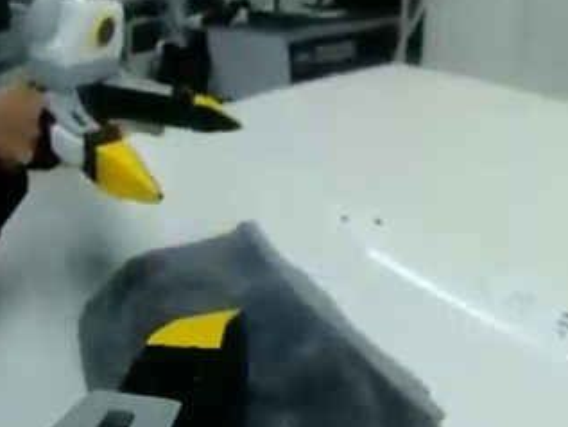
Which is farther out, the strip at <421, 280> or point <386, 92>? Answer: point <386, 92>
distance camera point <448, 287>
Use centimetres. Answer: 27.7 centimetres
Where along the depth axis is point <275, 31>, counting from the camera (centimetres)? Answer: 204.8 centimetres
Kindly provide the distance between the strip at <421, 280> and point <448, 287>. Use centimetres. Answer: 2.3 centimetres
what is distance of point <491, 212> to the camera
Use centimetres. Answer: 34.6 centimetres
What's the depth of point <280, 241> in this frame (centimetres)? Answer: 36.3 centimetres
